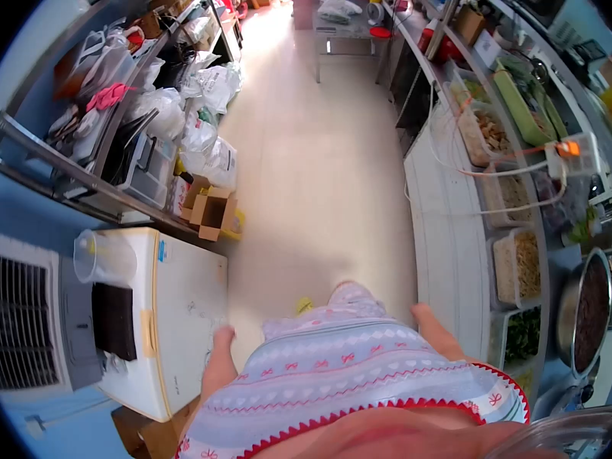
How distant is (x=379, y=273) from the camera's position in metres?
1.41

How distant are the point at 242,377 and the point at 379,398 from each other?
0.591 feet

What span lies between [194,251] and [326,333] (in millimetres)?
920

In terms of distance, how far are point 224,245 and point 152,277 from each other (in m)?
0.80

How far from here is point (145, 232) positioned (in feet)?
2.38

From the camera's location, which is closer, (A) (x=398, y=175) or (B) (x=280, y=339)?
(B) (x=280, y=339)

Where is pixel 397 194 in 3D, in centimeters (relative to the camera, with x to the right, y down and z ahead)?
(62.1, -23.9, 150.5)

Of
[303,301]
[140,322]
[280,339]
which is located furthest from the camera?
[303,301]

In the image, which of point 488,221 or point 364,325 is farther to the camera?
point 488,221

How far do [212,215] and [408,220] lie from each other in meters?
1.21

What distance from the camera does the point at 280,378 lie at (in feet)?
0.80

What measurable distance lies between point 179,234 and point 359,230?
1.13 meters

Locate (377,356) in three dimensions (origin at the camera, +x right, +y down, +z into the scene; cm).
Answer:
(8.5, 15.2, 24.3)

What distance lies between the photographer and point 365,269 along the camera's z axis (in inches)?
56.63

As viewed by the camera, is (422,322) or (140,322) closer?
(422,322)

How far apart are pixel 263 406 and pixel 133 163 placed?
891 millimetres

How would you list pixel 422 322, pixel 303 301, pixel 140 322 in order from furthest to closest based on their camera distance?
pixel 303 301 > pixel 140 322 > pixel 422 322

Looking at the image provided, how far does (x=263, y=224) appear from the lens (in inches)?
66.33

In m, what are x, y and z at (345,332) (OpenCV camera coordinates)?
(0.056, 0.148, 0.313)

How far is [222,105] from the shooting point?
1.17 meters

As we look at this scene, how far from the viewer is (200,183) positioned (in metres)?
1.27

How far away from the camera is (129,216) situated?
0.95 meters

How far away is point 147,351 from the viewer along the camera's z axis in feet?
2.01
